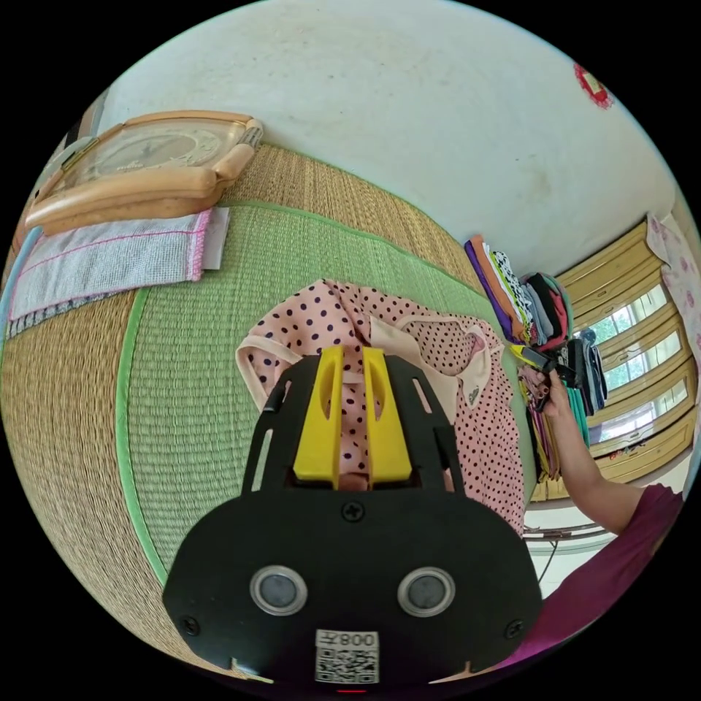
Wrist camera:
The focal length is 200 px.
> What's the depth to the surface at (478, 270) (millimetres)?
835 millimetres.
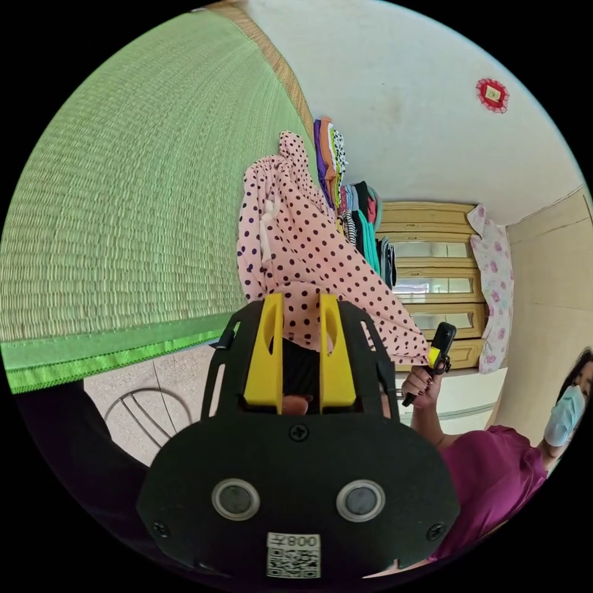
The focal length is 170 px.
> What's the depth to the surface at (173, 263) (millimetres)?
150 millimetres.
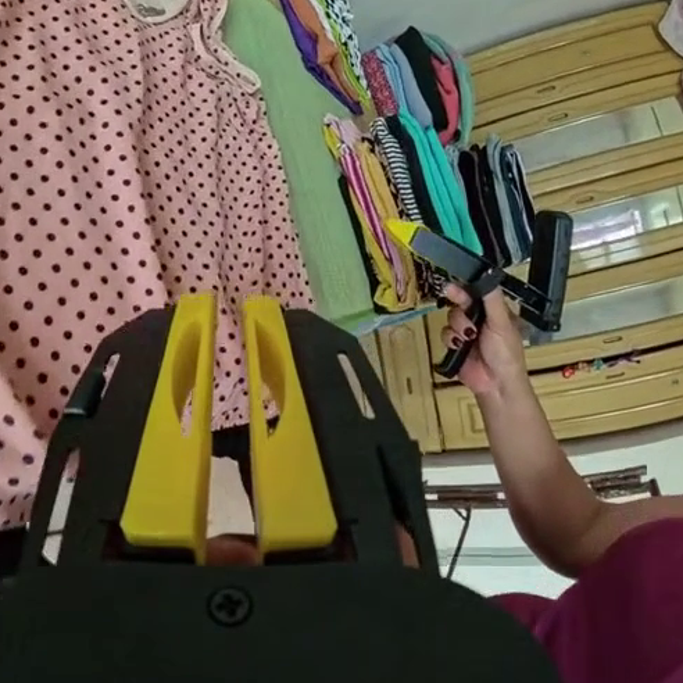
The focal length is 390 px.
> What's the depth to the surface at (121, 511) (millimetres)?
59 millimetres.
